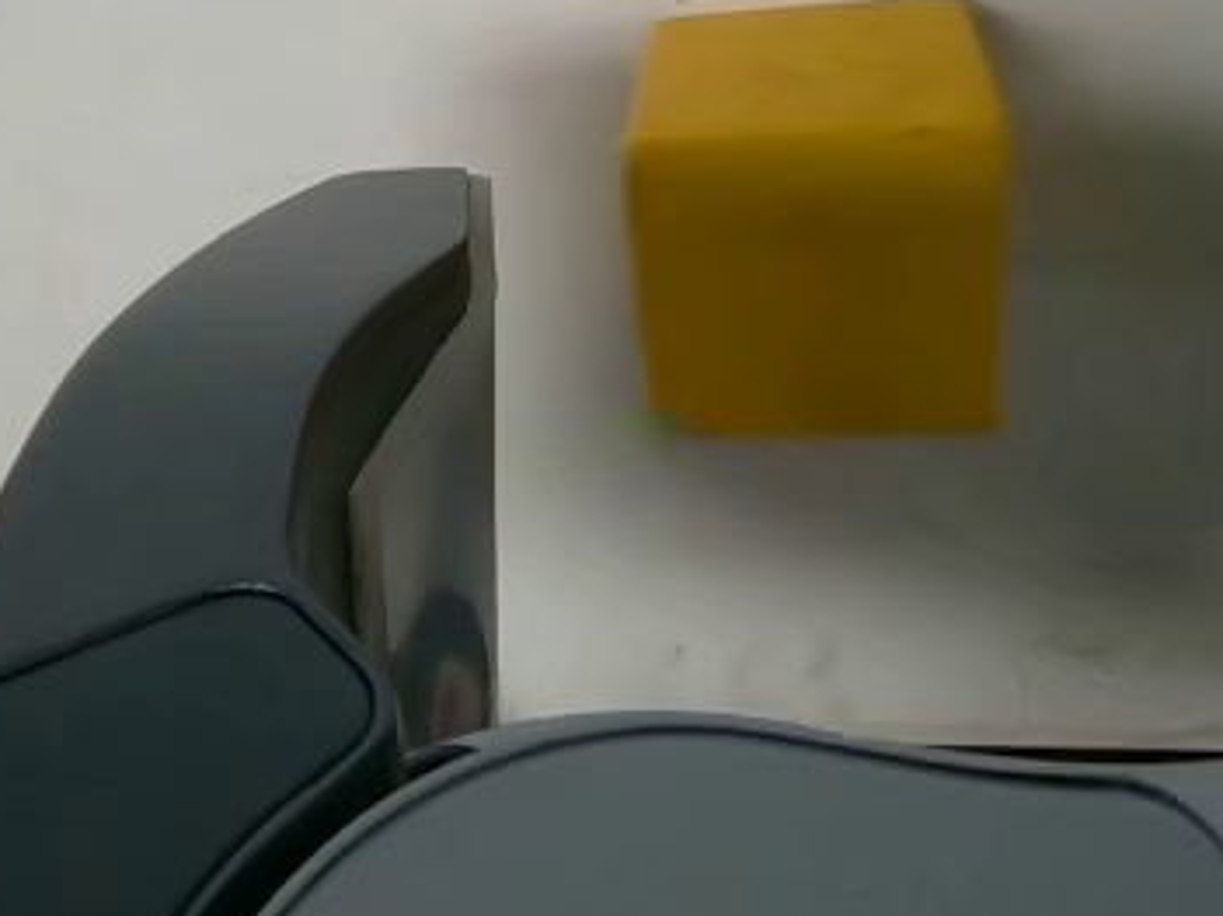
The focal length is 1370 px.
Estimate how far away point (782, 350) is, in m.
0.150
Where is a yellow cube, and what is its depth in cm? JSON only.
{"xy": [813, 148], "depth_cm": 13.9}
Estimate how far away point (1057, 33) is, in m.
0.168
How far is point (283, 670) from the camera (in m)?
0.072
